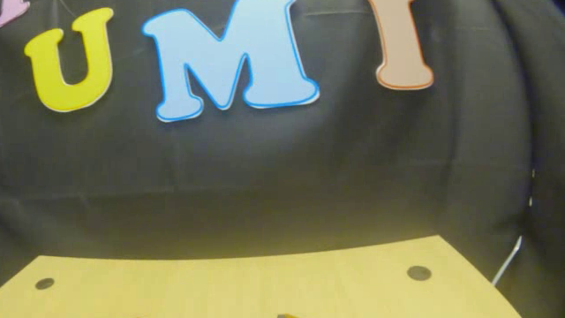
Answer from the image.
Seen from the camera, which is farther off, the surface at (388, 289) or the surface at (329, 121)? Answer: the surface at (329, 121)
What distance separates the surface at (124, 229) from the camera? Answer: 62.1cm
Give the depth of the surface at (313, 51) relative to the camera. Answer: 56.7cm
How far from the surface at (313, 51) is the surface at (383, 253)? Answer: 52.1cm
